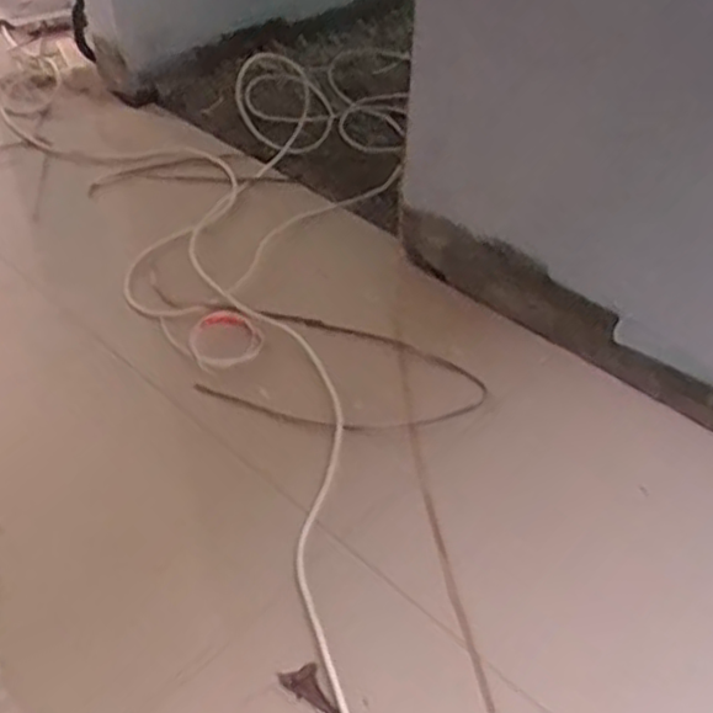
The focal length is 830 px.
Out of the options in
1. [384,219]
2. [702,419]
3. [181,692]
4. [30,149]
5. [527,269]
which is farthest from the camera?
[30,149]

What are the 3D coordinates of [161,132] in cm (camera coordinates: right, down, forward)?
(-47.8, -55.0, 202.6)

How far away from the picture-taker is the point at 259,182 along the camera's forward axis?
1.811 metres

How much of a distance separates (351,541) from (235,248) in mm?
811

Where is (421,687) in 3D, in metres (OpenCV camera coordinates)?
(0.076, 0.388, 0.974)

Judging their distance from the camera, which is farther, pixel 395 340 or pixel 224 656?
pixel 395 340

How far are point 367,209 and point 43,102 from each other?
999 millimetres

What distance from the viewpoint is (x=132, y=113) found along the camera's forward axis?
6.743 feet

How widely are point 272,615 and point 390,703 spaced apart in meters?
0.191

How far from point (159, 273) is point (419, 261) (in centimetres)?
50.0

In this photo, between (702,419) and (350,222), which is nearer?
(702,419)

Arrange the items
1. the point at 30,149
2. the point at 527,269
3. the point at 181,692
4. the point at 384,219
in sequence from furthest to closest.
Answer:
the point at 30,149 → the point at 384,219 → the point at 527,269 → the point at 181,692

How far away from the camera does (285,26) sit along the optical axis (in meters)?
2.421

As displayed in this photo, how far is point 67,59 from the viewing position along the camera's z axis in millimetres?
2233

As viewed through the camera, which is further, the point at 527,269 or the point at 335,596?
the point at 527,269

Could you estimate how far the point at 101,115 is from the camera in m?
2.147

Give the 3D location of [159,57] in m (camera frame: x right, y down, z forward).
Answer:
(-0.528, -0.803, 2.210)

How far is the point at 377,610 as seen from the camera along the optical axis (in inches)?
41.49

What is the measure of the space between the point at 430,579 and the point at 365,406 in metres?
0.349

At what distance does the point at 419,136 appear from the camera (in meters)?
1.649

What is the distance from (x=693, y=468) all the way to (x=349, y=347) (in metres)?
0.601

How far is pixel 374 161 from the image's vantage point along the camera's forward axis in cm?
199.5

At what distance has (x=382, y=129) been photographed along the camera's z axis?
2.028 metres
